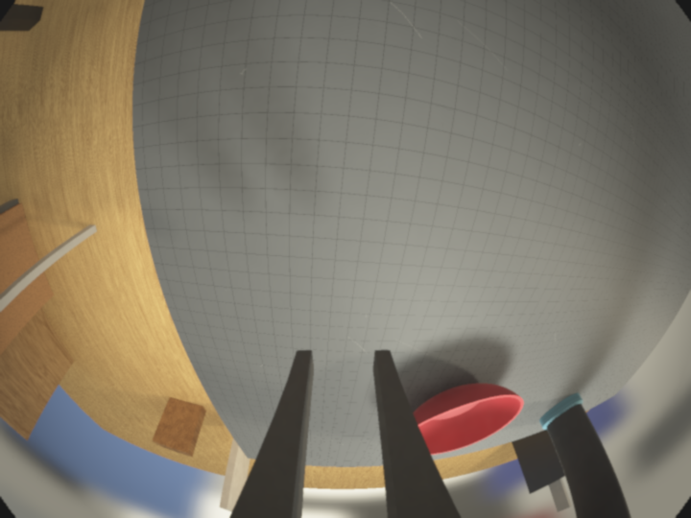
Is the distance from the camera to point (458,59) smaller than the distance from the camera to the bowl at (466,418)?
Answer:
Yes.
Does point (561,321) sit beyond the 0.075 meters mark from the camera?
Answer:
Yes.
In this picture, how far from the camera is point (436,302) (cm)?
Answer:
Its depth is about 15.7 centimeters.
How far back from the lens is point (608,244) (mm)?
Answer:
The depth is 139 millimeters.
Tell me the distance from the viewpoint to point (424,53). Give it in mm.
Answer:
Around 89 millimeters.
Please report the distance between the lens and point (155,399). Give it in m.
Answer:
Maybe 1.593 meters.
